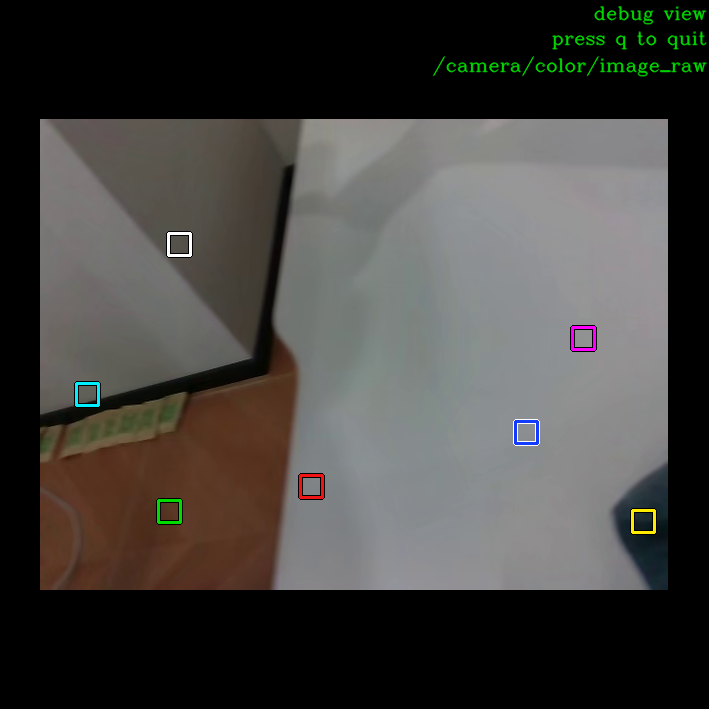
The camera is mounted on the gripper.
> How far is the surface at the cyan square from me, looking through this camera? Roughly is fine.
Its depth is about 154 centimetres.
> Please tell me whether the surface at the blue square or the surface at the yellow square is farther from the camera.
The surface at the blue square is farther.
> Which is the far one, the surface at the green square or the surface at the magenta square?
The surface at the green square is more distant.
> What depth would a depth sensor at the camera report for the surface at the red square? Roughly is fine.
Somewhere near 30 centimetres.
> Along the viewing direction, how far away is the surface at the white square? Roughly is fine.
122 centimetres.
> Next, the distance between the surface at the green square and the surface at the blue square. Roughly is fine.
I'd say 118 centimetres.
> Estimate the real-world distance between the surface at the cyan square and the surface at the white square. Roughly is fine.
About 56 centimetres apart.
